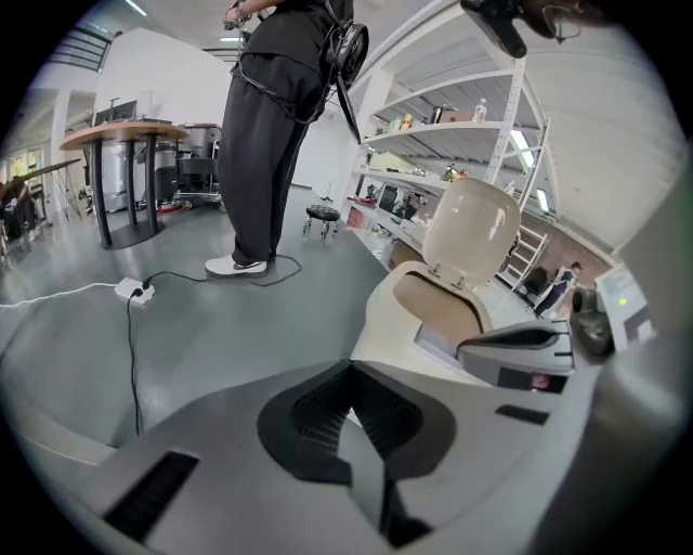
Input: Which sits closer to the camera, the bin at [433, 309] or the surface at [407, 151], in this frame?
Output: bin at [433, 309]
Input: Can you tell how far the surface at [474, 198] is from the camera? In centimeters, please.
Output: 28.5
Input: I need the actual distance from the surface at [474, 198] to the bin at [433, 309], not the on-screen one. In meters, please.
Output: 0.264
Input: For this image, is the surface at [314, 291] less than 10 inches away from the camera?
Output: No.
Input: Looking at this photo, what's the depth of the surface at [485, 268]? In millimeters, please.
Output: 310
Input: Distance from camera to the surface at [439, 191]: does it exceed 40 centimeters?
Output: Yes.
